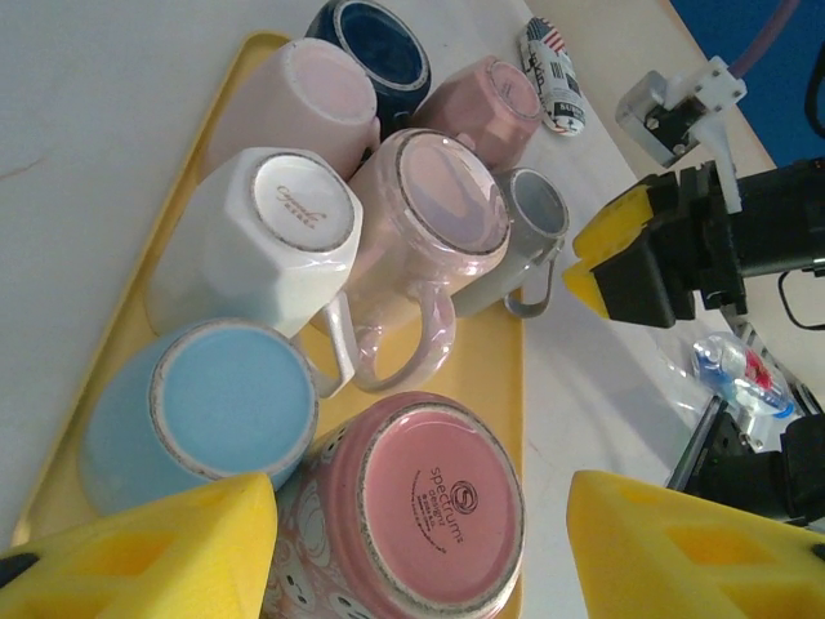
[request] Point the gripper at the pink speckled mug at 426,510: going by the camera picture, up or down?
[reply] The gripper should go down.
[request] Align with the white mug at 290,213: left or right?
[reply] Going by the photo, left.
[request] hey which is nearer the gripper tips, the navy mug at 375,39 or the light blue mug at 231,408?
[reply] The answer is the light blue mug.
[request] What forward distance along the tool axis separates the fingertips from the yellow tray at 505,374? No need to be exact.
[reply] The yellow tray: 0.26m.
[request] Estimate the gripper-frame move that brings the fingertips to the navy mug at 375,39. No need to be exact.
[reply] In the end effector's own frame, reaching the navy mug at 375,39 takes a move of 0.03m left, 0.09m up and 0.30m forward.
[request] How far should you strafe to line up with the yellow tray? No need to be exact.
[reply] Maybe 0.07m right.
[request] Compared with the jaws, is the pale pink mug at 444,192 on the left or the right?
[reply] Right, as far as I can tell.
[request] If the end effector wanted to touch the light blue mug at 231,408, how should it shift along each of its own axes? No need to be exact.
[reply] The gripper should go 0.06m left, 0.03m down and 0.07m forward.
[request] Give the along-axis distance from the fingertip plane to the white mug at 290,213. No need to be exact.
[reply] 0.13m along the approach axis.
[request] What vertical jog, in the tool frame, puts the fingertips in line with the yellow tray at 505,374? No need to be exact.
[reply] The up/down offset of the yellow tray at 505,374 from the tool axis, in the tool frame, is 0.14m down.
